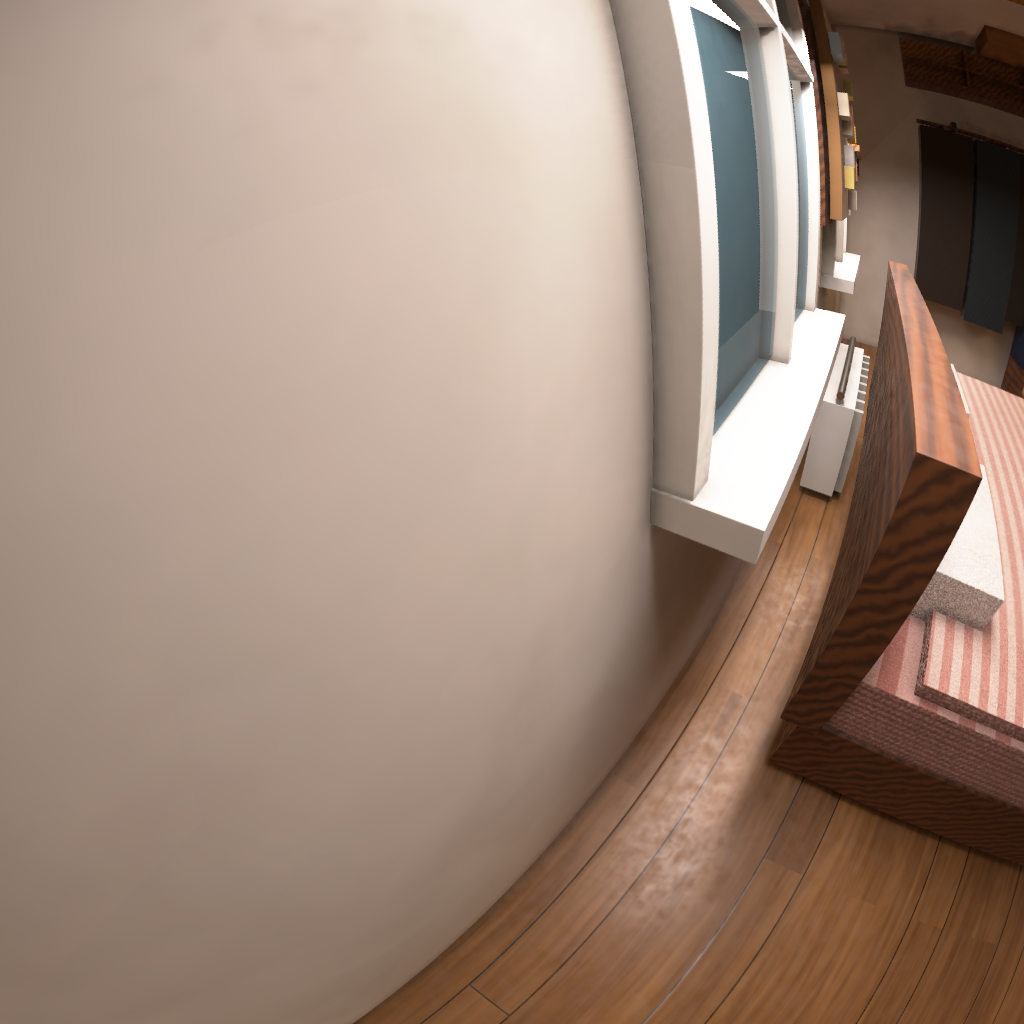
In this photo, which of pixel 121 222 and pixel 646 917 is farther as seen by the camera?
pixel 646 917

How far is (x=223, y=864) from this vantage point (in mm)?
235

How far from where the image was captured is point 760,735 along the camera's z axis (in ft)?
3.498

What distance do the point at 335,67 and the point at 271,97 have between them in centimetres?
4.0

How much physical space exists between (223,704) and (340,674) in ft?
0.280

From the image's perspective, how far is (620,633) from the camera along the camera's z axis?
2.256 ft

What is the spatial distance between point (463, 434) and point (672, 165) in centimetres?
32.0

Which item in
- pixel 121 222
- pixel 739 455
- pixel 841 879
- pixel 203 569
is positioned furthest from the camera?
pixel 841 879

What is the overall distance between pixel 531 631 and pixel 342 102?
463mm

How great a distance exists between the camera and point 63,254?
95mm

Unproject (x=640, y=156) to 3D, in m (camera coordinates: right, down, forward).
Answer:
(0.121, -0.335, 0.329)

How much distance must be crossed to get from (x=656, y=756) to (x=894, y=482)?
3.109 feet

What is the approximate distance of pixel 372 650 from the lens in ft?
0.983

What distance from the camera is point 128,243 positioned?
0.115m

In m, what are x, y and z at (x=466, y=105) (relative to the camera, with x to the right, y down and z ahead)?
(-0.028, -0.246, 0.199)

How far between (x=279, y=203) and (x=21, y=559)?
0.197 meters

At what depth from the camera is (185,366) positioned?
156 millimetres

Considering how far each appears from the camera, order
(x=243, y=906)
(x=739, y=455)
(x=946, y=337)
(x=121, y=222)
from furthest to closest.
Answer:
(x=946, y=337), (x=739, y=455), (x=243, y=906), (x=121, y=222)

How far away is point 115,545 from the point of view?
0.152 m

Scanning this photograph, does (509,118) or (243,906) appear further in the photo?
(243,906)

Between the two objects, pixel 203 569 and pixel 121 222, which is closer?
pixel 121 222

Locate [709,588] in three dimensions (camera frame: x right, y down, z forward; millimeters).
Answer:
(542, 210, 1167)

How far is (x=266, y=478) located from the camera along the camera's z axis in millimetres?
206
